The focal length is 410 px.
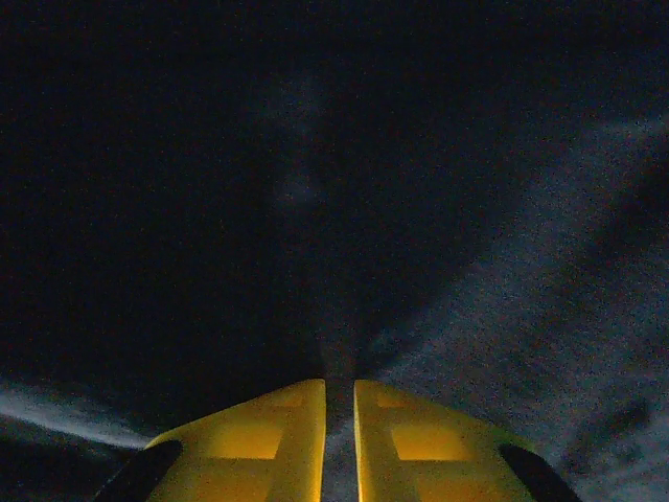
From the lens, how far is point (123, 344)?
0.09 metres

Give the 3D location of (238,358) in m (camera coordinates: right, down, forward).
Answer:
(-0.022, 0.024, 0.092)

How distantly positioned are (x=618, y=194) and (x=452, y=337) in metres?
0.05

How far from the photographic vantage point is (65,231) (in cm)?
7.1

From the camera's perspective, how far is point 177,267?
0.08m

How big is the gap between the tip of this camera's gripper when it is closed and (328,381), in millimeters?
7

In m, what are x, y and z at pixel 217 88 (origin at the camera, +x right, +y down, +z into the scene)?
(-0.019, -0.026, 0.065)

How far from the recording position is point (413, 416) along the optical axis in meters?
0.07

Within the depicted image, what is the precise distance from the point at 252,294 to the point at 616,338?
0.10 m

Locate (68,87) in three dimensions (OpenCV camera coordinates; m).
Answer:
(-0.040, -0.024, 0.060)

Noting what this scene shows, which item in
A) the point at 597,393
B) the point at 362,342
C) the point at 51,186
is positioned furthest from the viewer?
the point at 597,393

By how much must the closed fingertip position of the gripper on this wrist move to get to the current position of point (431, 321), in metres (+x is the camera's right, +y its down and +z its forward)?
(0.022, -0.017, 0.005)

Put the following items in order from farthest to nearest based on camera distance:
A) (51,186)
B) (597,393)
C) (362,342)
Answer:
(597,393), (362,342), (51,186)

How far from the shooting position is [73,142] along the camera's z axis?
0.209ft

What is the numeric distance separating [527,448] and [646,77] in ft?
0.24

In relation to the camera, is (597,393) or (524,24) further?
(597,393)

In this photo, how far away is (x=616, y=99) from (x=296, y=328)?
0.08 m

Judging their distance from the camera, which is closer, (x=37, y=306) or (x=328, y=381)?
(x=37, y=306)

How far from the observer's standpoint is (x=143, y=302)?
0.268 feet

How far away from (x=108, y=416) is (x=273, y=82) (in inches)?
3.18

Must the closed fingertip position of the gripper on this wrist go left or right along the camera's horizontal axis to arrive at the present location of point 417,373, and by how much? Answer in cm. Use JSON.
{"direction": "right", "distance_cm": 2.0}

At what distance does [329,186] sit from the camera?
0.252 ft

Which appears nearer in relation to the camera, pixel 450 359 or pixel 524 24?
pixel 524 24

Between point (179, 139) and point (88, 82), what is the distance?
0.01m

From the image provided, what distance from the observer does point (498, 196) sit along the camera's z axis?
8.6 centimetres

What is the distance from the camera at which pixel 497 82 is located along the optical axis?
73 mm

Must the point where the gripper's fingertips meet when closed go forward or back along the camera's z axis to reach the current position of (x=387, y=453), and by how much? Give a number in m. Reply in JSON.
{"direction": "back", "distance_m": 0.033}
